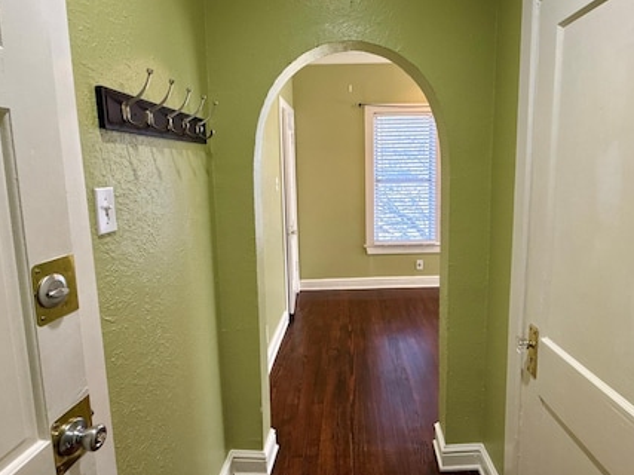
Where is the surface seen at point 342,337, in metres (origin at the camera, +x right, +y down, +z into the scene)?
(0.24, 0.87, 3.41)

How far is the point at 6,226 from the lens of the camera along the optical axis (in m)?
0.63

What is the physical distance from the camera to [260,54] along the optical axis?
1592 mm

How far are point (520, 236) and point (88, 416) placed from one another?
1.34m

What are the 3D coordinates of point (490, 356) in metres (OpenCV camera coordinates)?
(0.79, 0.54, 1.70)

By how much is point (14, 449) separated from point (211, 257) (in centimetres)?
110

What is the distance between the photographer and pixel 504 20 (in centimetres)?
142

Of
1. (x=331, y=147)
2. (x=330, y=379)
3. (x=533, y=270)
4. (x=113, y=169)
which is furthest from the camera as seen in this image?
(x=331, y=147)

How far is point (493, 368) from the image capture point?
5.47 ft

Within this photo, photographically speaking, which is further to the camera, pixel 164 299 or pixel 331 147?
pixel 331 147

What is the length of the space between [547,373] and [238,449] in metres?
1.46

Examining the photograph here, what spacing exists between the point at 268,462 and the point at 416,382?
1.16m

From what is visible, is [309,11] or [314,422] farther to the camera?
[314,422]

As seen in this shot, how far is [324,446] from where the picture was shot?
2.11 meters

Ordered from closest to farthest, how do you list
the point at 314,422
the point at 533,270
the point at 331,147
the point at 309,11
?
the point at 533,270 → the point at 309,11 → the point at 314,422 → the point at 331,147

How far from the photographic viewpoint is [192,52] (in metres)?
1.48

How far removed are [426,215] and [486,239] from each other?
2.83 metres

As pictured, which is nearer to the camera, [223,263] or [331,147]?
[223,263]

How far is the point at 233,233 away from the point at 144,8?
0.92 metres

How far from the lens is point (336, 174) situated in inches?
171

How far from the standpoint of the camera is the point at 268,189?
9.47ft

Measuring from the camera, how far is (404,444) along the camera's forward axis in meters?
2.08

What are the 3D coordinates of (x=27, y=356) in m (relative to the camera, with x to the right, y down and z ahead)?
(-0.46, 0.19, 0.68)
